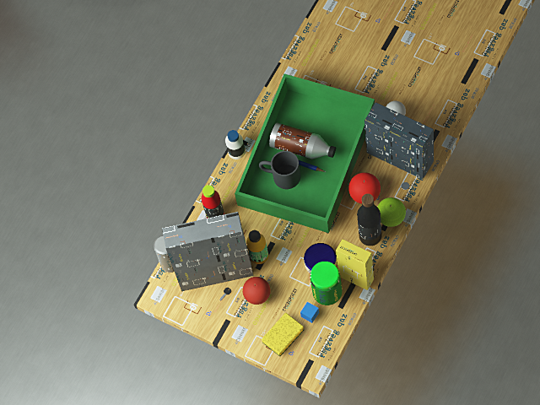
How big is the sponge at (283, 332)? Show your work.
Actual size ≈ 9.9 cm
Endpoints: (270, 348), (295, 320)
Size in the image = √((295 - 270)² + (348 - 320)²) = 38 px
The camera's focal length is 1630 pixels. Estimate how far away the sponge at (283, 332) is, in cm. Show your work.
Distance from the camera = focal length × actual size / size in the image = 1630 × 9.9 / 38 = 424.7 cm
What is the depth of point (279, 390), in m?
5.080
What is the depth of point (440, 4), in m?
4.583
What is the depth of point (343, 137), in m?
4.431
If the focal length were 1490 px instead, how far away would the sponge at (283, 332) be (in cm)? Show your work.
Distance from the camera = focal length × actual size / size in the image = 1490 × 9.9 / 38 = 388.2 cm
